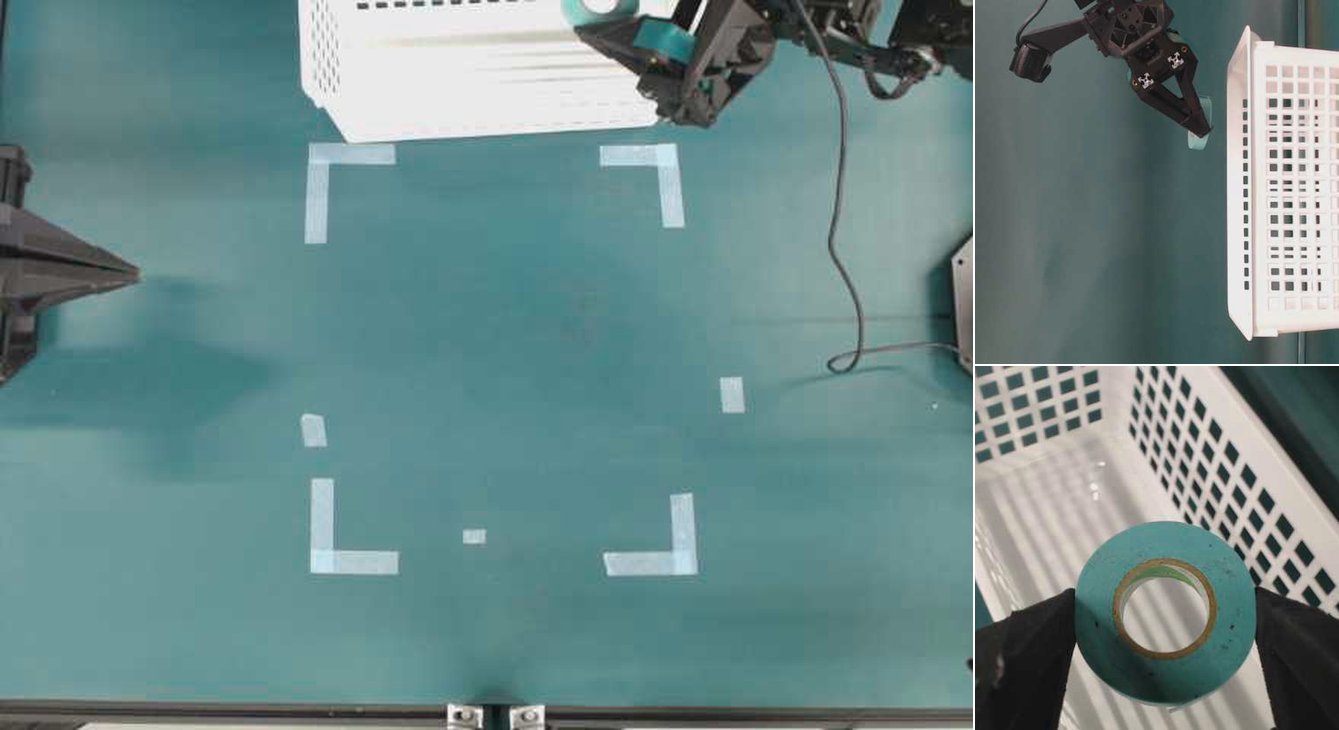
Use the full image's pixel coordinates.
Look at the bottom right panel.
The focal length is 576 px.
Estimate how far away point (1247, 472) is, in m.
0.272
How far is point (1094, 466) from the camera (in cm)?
39.3
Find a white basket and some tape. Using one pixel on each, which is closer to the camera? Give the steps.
White basket: pixel (1229, 464), depth ≈ 28.5 cm
Tape: pixel (1229, 622), depth ≈ 14.1 cm
Depths: 14.1 < 28.5
Closer to the camera: tape
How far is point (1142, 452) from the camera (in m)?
0.382
